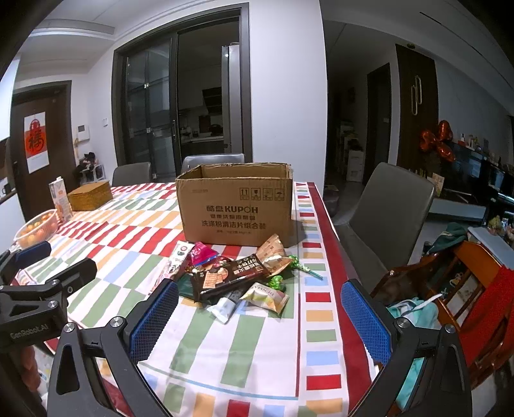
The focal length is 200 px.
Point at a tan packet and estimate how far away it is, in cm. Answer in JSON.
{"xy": [273, 257], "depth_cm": 32.7}
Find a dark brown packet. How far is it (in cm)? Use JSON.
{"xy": [225, 277], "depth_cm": 29.2}
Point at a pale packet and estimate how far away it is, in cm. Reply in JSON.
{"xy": [265, 297], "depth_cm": 26.6}
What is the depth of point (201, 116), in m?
3.60
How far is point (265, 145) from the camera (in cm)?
150.6
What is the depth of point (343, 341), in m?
0.21
